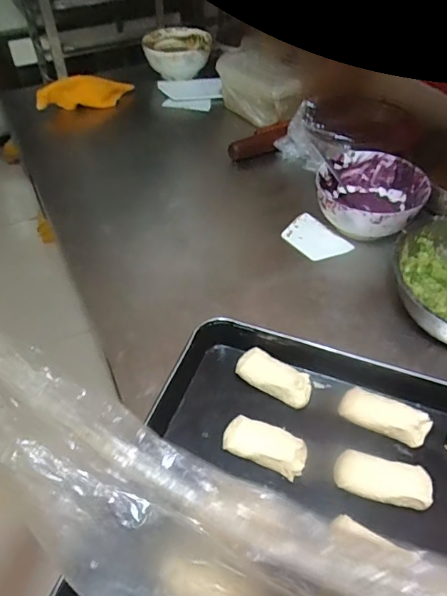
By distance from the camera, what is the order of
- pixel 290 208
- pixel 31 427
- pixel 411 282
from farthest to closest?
pixel 290 208 → pixel 411 282 → pixel 31 427

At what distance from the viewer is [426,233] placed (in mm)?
722

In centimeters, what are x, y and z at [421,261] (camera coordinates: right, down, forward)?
(31.1, -5.7, 72.5)

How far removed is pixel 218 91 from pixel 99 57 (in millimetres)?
781

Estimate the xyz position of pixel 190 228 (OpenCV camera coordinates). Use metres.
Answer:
(-0.057, -0.121, 0.804)

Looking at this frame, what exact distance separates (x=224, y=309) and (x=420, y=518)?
0.359 meters

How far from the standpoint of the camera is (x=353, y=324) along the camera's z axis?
2.217 feet

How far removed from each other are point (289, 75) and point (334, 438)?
0.825 metres

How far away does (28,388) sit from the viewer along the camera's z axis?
0.342m

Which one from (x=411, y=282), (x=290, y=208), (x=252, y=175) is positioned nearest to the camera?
(x=411, y=282)

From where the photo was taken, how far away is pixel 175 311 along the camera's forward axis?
68.0cm

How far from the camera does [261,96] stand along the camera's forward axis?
100.7 centimetres

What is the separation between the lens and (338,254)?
76.8 centimetres

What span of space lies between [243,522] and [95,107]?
1104mm

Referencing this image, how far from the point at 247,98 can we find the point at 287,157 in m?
0.181

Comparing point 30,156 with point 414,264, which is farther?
point 30,156

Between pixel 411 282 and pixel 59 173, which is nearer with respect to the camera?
pixel 411 282

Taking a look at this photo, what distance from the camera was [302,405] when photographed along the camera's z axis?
1.862ft

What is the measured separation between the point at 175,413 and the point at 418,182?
0.562 metres

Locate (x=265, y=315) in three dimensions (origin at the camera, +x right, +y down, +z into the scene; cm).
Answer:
(6.3, 2.6, 68.5)

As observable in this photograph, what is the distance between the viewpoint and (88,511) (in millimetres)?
331

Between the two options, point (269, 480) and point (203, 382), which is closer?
point (269, 480)

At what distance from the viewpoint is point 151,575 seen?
1.181ft
